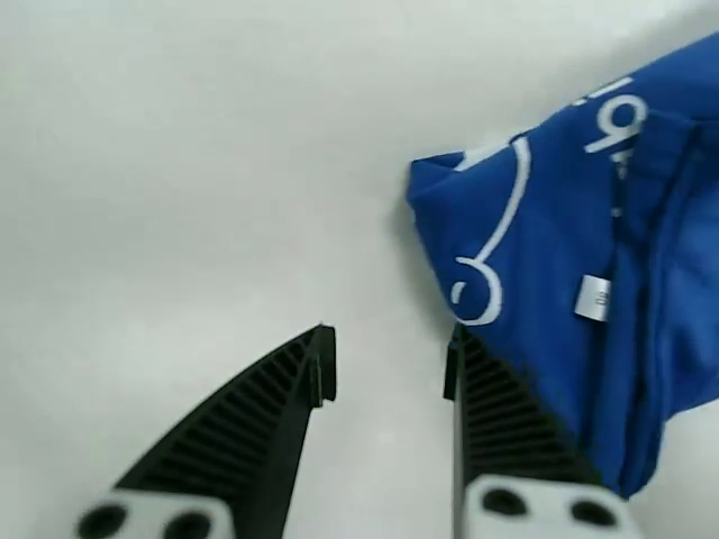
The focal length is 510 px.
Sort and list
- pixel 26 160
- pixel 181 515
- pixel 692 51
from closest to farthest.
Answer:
1. pixel 181 515
2. pixel 692 51
3. pixel 26 160

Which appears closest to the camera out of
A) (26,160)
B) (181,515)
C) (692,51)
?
(181,515)

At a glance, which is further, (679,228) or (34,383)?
(34,383)

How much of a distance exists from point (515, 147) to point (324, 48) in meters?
0.076

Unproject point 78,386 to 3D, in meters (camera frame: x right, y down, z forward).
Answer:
(-0.122, 0.051, 0.222)

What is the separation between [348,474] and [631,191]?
0.163 m

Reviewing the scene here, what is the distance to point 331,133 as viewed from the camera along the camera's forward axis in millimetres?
190

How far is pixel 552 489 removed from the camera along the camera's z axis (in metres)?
0.077

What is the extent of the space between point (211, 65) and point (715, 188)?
0.568 feet

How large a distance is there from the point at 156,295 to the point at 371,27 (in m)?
0.134

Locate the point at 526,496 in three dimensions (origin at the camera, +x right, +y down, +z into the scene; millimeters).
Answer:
(25, 33, 75)

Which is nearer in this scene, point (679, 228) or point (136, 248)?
point (679, 228)

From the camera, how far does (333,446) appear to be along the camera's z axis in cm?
22.6

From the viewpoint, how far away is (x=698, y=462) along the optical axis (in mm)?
221

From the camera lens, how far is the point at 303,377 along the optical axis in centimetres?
11.3

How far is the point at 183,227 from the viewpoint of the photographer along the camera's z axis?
201mm

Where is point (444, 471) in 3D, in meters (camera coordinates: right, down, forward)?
(0.038, 0.090, 0.227)

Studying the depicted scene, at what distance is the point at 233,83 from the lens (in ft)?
0.612

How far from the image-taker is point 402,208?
197 millimetres

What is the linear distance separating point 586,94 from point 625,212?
0.047 meters

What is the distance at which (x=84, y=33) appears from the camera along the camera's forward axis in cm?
18.4

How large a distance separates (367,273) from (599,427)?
99 mm

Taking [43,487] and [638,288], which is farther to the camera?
[43,487]
